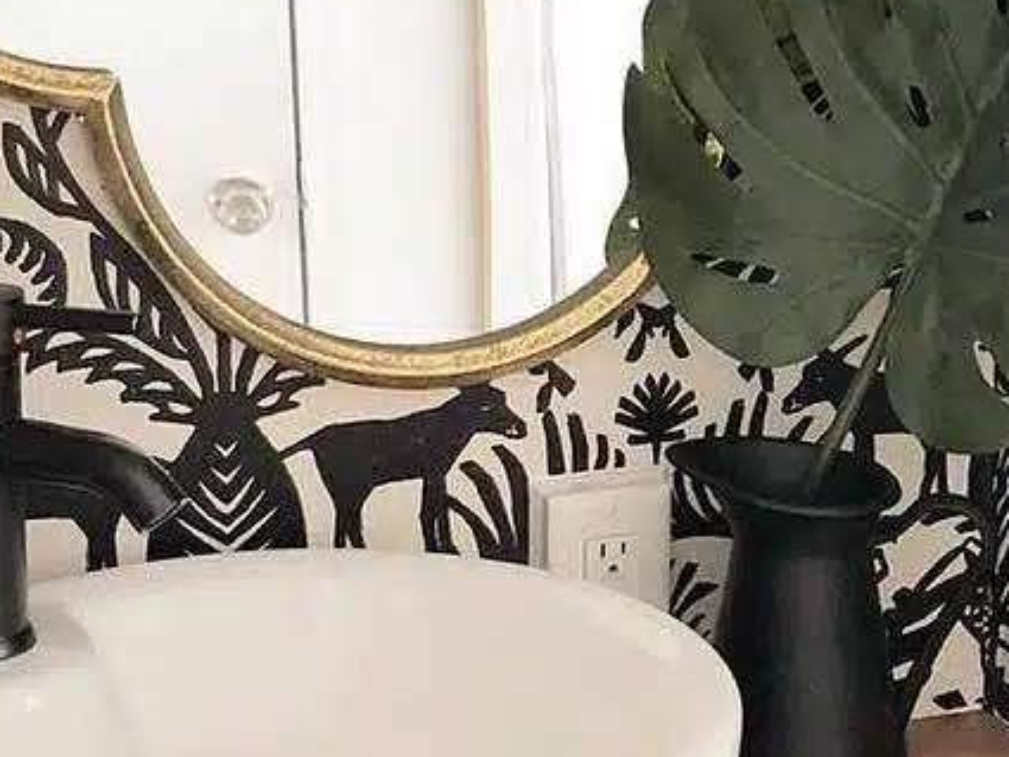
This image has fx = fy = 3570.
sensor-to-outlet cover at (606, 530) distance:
1.9 m
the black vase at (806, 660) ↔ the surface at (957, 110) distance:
0.3 m
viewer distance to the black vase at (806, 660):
1.8 m
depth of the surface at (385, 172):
1.8 m
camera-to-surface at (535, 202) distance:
1.9 m
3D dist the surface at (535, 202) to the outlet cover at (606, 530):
0.2 m
